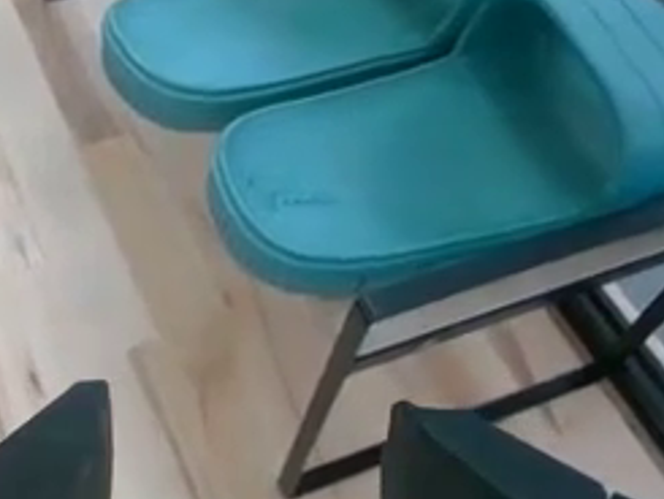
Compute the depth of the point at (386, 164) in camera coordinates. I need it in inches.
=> Roughly 14.1 inches from the viewpoint.
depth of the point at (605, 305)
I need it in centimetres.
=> Estimated at 53.7 centimetres.
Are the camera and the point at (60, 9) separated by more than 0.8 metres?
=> no
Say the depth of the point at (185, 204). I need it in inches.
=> Estimated at 21.3 inches.
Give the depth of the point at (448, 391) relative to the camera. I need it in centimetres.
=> Roughly 50.4 centimetres from the viewpoint.
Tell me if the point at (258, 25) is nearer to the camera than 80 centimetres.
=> yes
